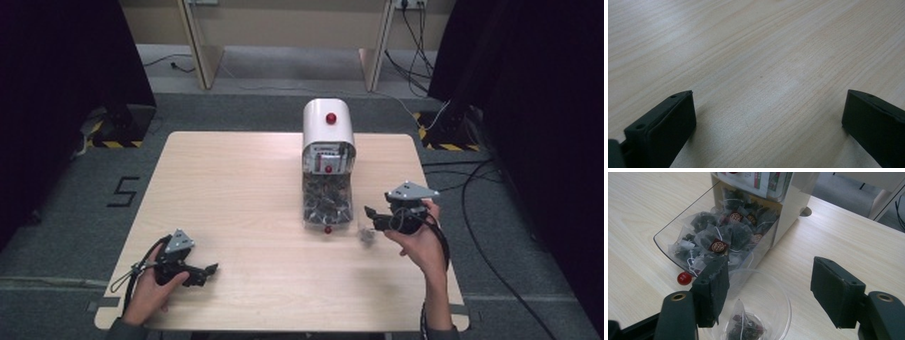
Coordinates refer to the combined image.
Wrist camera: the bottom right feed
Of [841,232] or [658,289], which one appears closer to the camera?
[658,289]

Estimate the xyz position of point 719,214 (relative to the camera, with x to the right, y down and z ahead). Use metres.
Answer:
(-0.057, -0.065, 0.237)

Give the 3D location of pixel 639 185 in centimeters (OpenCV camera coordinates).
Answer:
(-28.3, -17.3, 36.8)

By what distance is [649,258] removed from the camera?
0.245m

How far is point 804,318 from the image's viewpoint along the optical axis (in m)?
0.210

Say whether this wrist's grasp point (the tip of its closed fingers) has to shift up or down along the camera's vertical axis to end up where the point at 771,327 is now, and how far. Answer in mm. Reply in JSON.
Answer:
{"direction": "down", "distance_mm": 88}

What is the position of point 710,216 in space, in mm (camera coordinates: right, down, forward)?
(-69, -58, 229)

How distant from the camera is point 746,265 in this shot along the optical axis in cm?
19.4

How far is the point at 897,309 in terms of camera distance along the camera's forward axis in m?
0.056

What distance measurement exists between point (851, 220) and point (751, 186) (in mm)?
289

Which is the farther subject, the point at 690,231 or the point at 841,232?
the point at 841,232

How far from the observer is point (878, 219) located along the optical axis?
1.359m

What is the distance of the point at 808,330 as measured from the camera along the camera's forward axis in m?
0.201

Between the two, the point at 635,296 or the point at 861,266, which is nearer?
the point at 635,296

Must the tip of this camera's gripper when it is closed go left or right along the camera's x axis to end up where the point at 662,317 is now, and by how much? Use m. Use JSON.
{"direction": "left", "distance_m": 0.041}

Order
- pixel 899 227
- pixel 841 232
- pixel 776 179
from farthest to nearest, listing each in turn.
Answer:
pixel 899 227
pixel 841 232
pixel 776 179

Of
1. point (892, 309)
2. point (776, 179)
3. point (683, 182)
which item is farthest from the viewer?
point (683, 182)

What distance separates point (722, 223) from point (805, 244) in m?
0.164

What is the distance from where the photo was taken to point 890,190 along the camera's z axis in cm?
121.5

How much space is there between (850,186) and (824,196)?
493 mm

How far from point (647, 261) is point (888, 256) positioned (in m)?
0.437

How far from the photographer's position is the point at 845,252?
0.965 ft

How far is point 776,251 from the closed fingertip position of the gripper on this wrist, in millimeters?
168

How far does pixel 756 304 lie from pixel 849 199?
6.455 feet

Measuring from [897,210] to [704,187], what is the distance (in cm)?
203.6

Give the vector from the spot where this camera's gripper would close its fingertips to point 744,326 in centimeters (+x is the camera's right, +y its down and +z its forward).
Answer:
(-2.1, 7.2, 5.6)

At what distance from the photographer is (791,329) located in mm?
200
